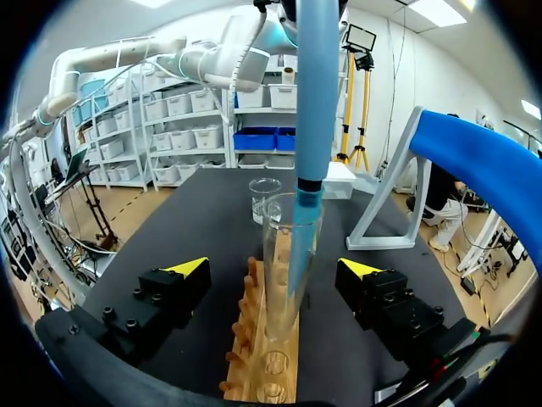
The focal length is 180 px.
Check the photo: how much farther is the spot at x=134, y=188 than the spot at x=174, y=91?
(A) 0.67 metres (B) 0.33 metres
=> (B)
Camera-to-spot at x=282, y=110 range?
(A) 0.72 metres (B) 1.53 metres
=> (B)
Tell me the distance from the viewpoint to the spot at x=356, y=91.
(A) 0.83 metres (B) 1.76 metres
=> (B)
